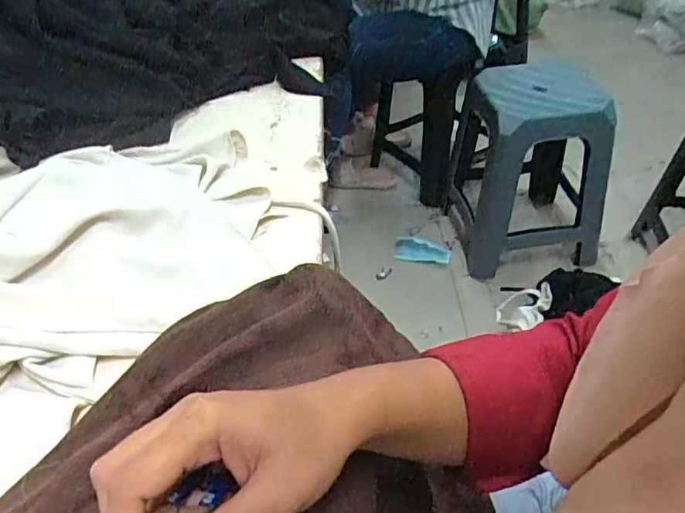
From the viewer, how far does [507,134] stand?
4.170 feet

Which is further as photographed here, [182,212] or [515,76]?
[515,76]

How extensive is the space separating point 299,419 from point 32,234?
34.8 cm

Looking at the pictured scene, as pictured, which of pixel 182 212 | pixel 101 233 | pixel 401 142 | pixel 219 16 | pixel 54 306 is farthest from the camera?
pixel 401 142

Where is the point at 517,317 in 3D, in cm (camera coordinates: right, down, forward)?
(31.6, 11.1, 101.8)

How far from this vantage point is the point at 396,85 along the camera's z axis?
5.122 feet

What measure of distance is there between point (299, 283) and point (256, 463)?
0.639 ft

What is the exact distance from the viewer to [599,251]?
1508 millimetres

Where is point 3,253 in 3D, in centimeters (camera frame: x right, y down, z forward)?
(-28.2, -0.3, 46.9)

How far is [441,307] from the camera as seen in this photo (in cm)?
143.5

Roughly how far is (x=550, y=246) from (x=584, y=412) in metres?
1.279

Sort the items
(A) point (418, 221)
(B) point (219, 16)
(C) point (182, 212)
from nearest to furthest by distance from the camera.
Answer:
(C) point (182, 212), (B) point (219, 16), (A) point (418, 221)

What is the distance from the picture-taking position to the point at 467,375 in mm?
342

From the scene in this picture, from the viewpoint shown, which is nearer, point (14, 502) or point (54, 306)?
point (14, 502)

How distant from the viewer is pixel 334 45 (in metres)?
1.030

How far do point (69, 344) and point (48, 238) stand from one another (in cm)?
11.1

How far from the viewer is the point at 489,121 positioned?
1525mm

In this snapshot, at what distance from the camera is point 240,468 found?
0.249m

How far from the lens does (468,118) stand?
58.16 inches

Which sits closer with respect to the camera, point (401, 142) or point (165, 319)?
point (165, 319)

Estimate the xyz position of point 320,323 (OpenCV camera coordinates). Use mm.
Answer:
(-16, 47, 398)

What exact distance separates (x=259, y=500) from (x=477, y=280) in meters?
1.304

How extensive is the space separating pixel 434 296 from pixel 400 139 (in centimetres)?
66.1
